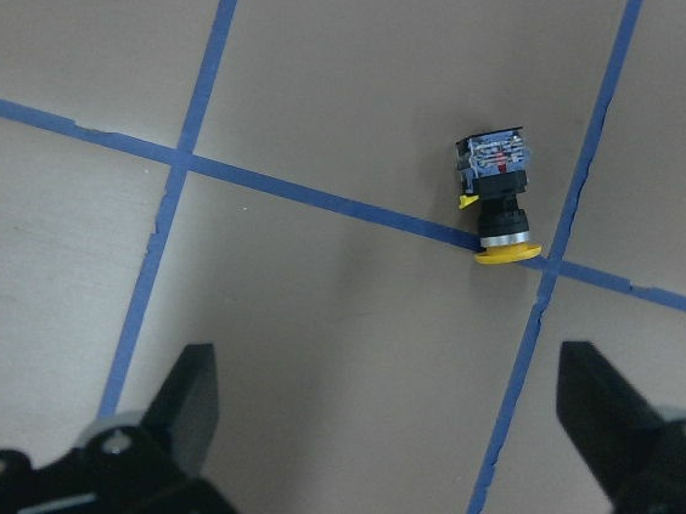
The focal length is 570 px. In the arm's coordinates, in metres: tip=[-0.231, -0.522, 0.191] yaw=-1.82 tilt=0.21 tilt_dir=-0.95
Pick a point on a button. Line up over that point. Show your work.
Button: at (499, 204)
Going straight down, the gripper lands at: (329, 269)
Offset right in the picture ≈ 0.096 m
Offset up in the picture ≈ 0.039 m
Picture right, in the arm's axes = (cos(yaw), sin(yaw)) = (cos(-1.82), sin(-1.82)) = (-0.247, -0.969)
Picture up, in the arm's axes = (-sin(yaw), cos(yaw)) = (0.969, -0.247)
Move = offset right * picture right + offset up * picture up = 0.096 * (-0.247, -0.969) + 0.039 * (0.969, -0.247) = (0.014, -0.103) m
Goal = tip + move = (-0.231, -0.522) + (0.014, -0.103) = (-0.217, -0.625) m
Length of the move = sqrt(0.014^2 + (-0.103)^2) = 0.104 m
Already lined up (within 0.02 m)? 0.104 >= 0.02, so no
